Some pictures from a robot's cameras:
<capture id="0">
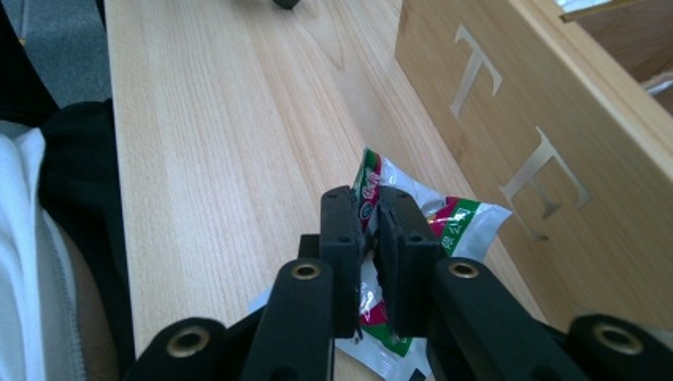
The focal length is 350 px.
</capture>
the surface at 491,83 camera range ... 13 centimetres.
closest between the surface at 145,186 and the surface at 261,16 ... The surface at 145,186.
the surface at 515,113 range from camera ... 12 centimetres.
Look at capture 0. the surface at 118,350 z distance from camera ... 17 centimetres.
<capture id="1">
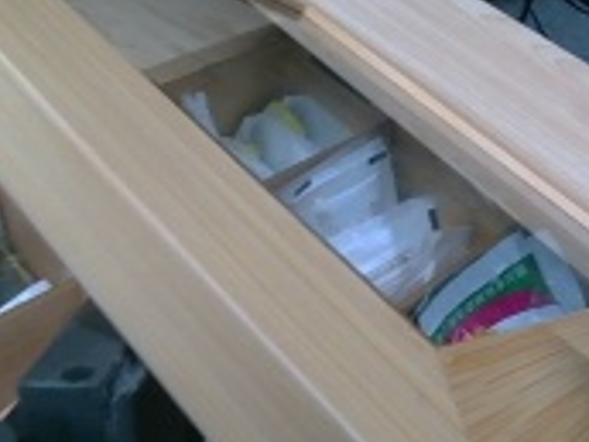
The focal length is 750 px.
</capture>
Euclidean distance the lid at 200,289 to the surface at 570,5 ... 194 centimetres.
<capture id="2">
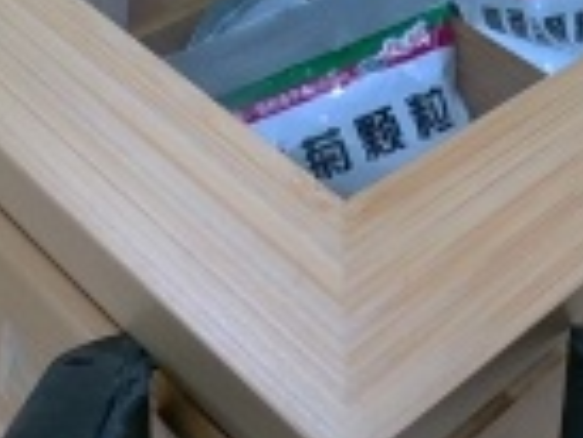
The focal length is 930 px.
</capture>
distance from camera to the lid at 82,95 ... 10 centimetres.
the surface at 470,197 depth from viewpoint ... 9 centimetres.
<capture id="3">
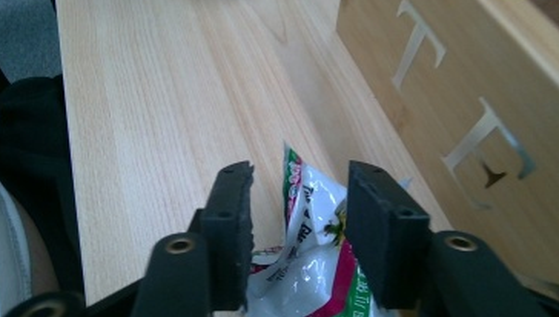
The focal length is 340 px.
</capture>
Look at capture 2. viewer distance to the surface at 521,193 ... 9 centimetres.
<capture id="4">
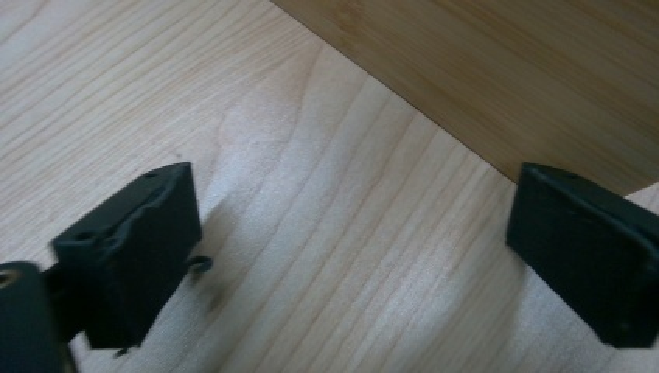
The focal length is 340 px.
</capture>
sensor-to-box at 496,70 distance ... 8 centimetres.
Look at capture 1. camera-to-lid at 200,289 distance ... 7 centimetres.
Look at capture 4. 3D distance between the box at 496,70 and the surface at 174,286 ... 9 centimetres.
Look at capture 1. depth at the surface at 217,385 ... 7 centimetres.
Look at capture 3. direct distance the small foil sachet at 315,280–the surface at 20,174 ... 19 centimetres.
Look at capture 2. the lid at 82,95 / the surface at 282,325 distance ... 4 centimetres.
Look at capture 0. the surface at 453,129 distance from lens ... 16 centimetres.
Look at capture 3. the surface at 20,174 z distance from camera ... 20 centimetres.
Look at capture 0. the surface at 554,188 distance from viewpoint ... 11 centimetres.
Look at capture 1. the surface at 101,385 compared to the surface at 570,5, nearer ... The surface at 101,385.
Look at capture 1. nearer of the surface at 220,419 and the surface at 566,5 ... The surface at 220,419.
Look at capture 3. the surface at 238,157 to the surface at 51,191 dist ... 12 centimetres.
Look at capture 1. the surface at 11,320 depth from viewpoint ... 23 centimetres.
